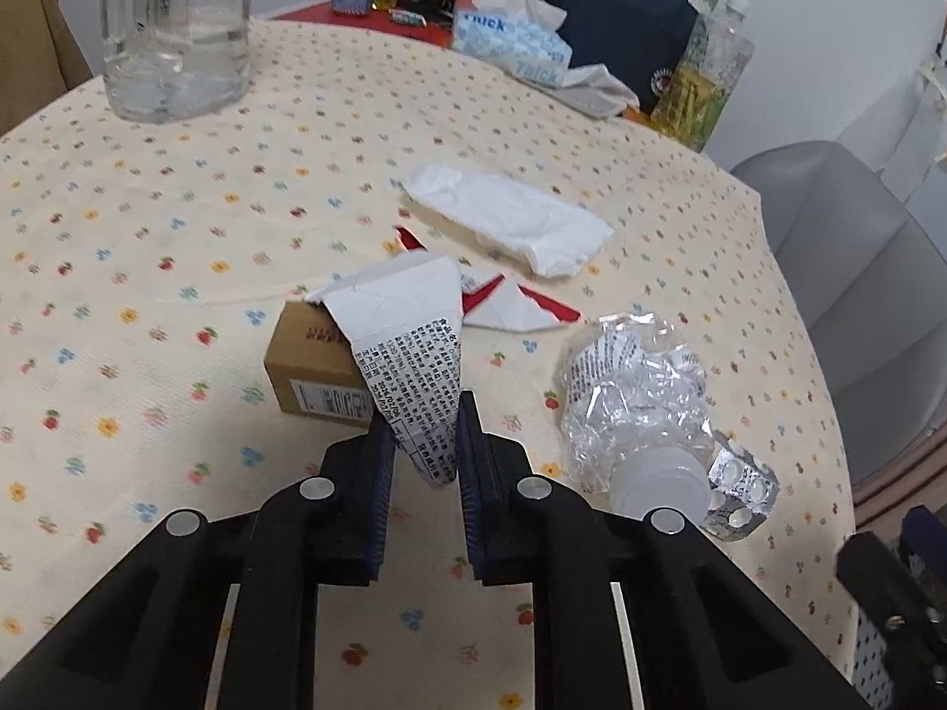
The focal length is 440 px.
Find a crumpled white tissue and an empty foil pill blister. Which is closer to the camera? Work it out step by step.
Crumpled white tissue: pixel (513, 216), depth ≈ 21.7 cm
Empty foil pill blister: pixel (742, 492), depth ≈ 12.4 cm
Compare the depths: 12.4 < 21.7
Answer: empty foil pill blister
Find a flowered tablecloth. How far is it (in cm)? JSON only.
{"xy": [63, 303], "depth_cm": 14.6}
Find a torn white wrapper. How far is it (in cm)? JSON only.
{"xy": [413, 338], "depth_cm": 11.9}
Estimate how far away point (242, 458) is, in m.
0.13
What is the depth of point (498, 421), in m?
0.16
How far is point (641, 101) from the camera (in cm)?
52.7
